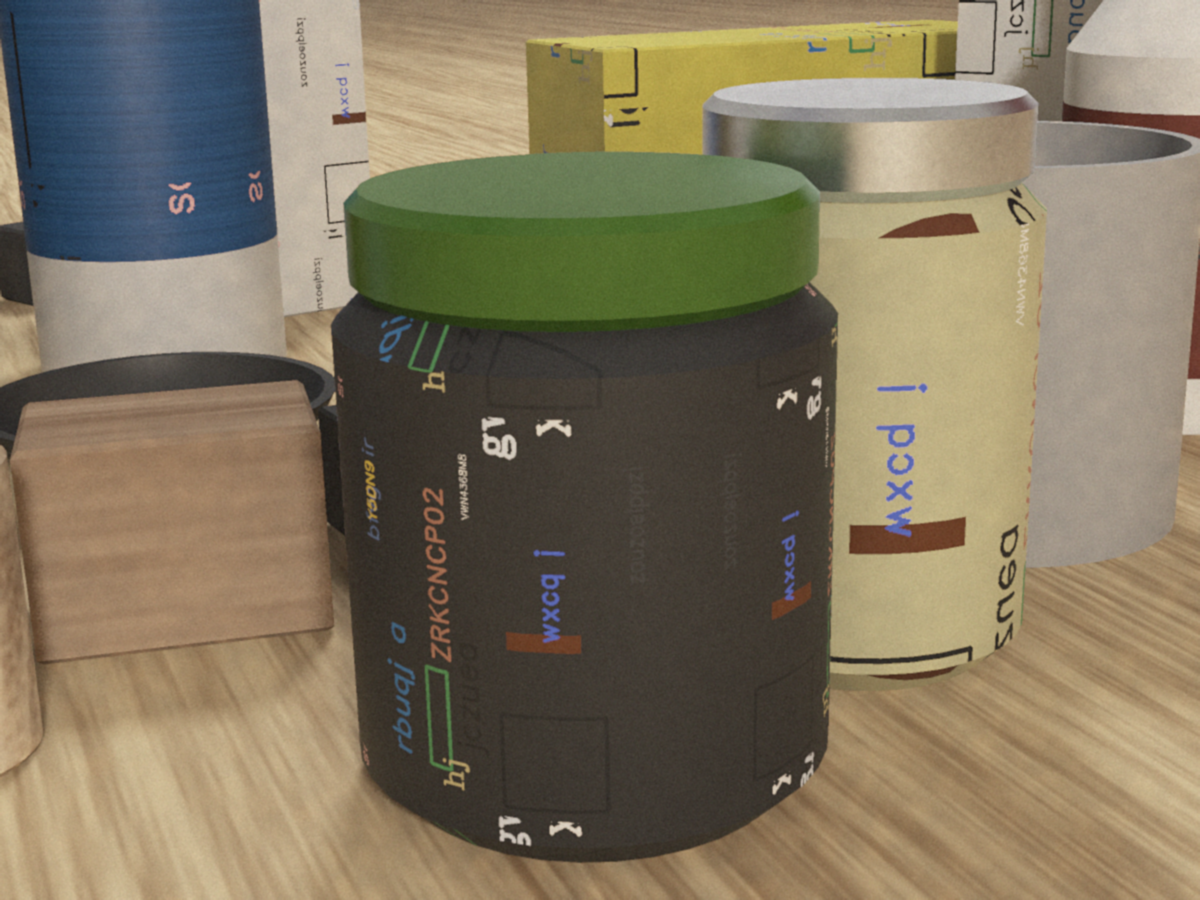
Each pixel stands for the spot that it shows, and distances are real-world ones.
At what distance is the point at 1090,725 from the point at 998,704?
1.6 centimetres

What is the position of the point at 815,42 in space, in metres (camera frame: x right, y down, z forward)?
(0.067, -0.128, 0.523)

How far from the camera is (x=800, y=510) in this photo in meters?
0.237

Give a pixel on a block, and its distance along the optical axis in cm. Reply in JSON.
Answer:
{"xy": [171, 520], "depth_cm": 31.1}

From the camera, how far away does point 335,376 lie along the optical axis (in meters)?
0.244

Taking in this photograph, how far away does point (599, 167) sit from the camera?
10.19 inches

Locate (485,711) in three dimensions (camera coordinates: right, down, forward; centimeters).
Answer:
(-1.6, 3.6, 23.3)

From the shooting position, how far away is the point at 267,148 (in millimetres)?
512

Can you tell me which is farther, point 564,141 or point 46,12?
point 564,141

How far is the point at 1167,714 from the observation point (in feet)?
0.935

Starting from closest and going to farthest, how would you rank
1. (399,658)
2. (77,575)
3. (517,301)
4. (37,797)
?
(517,301), (399,658), (37,797), (77,575)

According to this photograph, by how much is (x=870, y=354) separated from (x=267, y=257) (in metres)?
0.286

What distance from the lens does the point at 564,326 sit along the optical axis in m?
0.218

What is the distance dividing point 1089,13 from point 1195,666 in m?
0.257

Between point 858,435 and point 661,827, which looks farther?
point 858,435

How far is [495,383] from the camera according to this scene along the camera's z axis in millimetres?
218

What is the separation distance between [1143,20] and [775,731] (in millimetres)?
257

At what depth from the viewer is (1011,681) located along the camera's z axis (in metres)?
0.299
